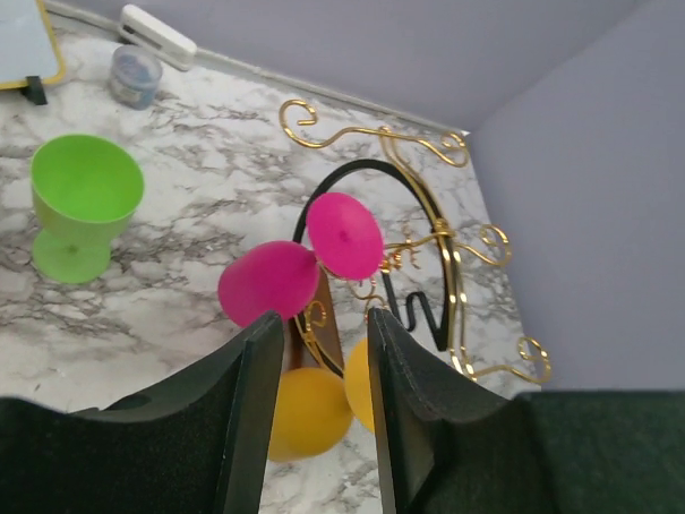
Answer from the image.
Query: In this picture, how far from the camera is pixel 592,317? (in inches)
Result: 33 in.
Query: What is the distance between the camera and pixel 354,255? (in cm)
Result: 35 cm.
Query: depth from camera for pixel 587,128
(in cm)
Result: 87 cm.
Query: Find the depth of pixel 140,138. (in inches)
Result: 23 in.
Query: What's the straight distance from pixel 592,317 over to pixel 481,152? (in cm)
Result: 46 cm.
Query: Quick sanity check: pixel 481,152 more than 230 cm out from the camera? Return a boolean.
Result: False
